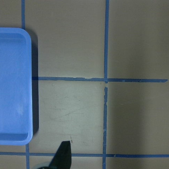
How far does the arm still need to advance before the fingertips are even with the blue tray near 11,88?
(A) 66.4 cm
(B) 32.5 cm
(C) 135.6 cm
B
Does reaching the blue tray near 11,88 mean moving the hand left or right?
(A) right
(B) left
B
